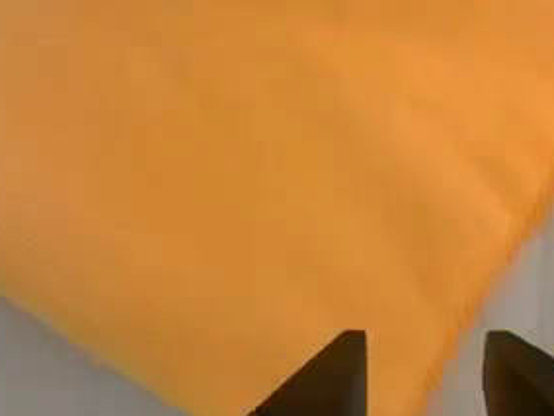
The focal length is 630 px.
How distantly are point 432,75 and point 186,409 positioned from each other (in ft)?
0.35

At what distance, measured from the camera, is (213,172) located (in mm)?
154

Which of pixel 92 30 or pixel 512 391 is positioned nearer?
pixel 512 391

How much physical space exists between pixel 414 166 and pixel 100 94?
0.08m

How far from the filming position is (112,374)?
0.15m

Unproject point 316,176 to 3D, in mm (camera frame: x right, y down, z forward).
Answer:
(11, -8, 160)

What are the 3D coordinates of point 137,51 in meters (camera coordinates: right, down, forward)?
(-0.030, -0.034, 0.148)

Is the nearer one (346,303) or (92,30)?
(92,30)

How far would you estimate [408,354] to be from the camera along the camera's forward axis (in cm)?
17.1

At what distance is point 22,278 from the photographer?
0.477 ft

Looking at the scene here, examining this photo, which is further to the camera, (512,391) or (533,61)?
(533,61)

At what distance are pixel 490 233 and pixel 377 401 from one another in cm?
5.7

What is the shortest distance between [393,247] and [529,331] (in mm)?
55

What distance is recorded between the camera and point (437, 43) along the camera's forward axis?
0.17m

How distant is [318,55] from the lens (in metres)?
0.16

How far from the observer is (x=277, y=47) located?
0.15 m

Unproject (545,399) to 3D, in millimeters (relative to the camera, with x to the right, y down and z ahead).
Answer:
(33, 24, 73)

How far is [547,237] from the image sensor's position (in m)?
0.18

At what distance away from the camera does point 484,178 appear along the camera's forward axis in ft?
0.57

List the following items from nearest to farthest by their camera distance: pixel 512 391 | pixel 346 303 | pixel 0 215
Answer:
pixel 512 391 → pixel 0 215 → pixel 346 303

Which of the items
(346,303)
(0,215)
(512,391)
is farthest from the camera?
(346,303)

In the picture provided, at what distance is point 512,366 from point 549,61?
0.396ft
